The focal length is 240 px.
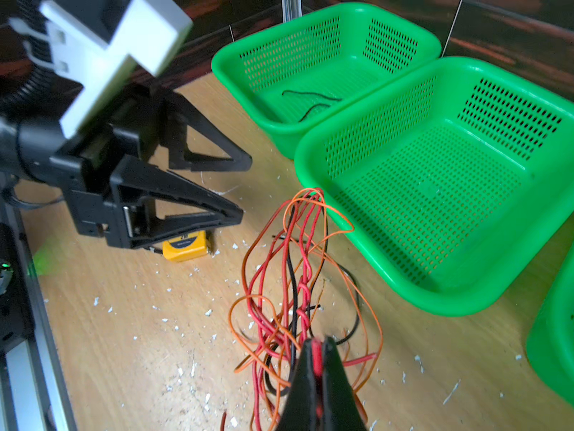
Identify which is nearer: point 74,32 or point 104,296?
point 74,32

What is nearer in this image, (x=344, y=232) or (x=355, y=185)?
(x=344, y=232)

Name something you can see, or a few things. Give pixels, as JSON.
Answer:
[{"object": "red cable", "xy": [303, 295]}]

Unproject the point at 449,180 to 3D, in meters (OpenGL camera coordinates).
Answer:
(0.262, 0.052, -0.356)

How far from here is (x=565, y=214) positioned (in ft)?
0.68

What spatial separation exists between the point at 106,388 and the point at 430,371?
1.178 ft

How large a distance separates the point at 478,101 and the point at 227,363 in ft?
1.72

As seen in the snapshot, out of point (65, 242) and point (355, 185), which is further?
point (65, 242)

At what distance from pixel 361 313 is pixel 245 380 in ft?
0.49

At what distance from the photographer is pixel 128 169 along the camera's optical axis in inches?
6.23

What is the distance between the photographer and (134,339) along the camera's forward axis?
31.9 cm

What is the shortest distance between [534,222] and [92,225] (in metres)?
0.38

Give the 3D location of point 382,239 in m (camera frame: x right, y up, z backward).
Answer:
(0.136, -0.032, -0.326)

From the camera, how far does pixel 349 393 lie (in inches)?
2.71

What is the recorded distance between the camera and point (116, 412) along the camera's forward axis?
0.28 m

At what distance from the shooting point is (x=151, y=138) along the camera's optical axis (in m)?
0.19

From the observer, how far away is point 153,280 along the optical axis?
354mm

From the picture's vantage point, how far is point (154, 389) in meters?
0.29
